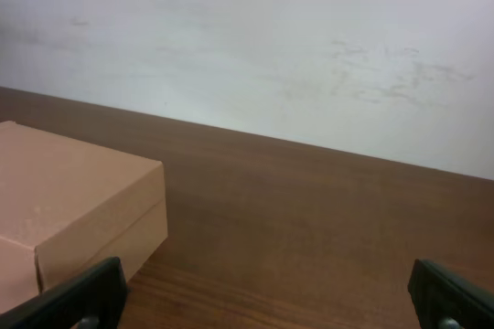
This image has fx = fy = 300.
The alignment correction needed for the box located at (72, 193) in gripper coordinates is 15.6cm left and 4.6cm down.
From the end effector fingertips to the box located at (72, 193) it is 20.6cm.
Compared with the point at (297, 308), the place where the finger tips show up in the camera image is higher.
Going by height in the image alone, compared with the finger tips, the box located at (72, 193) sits higher.
